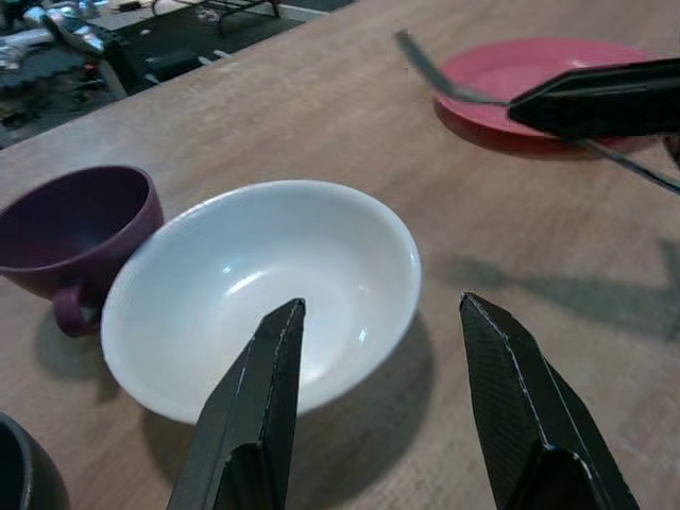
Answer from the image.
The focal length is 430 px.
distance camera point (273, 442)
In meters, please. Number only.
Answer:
0.071
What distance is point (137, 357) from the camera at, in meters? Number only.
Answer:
0.201
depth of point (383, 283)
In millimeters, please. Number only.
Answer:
232
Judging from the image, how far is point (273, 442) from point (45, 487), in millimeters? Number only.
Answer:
130
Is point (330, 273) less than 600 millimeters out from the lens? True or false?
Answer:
true
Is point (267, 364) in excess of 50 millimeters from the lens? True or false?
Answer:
true
